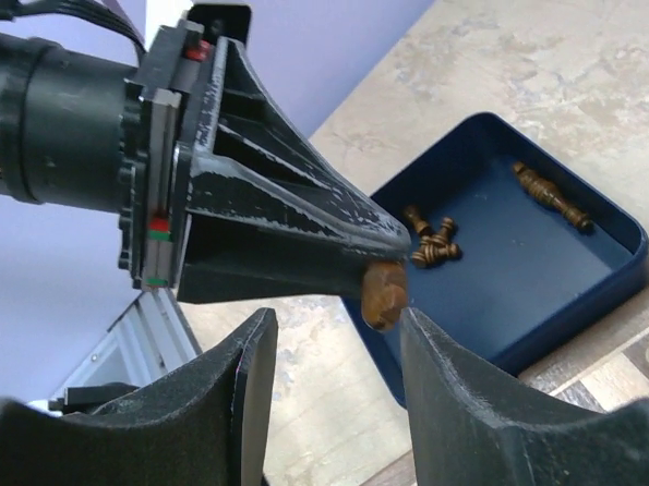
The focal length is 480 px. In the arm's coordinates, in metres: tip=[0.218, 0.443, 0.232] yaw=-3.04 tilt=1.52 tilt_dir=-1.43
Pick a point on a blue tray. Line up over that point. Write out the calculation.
Blue tray: at (625, 233)
Spot straight below the gripper: (522, 459)
Offset right in the image ≈ 0.100 m
Offset up in the image ≈ 0.119 m
Image right, in the arm's axes = (cos(yaw), sin(yaw)) = (cos(-3.04), sin(-3.04)) = (-0.995, -0.101)
Image up, in the arm's axes = (-sin(yaw), cos(yaw)) = (0.101, -0.995)
Move = offset right · image right + offset up · image up = 0.100 · (-0.995, -0.101) + 0.119 · (0.101, -0.995) = (-0.087, -0.129) m
Target = tip + move = (0.218, 0.443) + (-0.087, -0.129) = (0.131, 0.314) m
Distance to move = √((-0.087)² + (-0.129)²) = 0.156 m
Lined up before the move (within 0.02 m)? 0.156 ≥ 0.02, so no
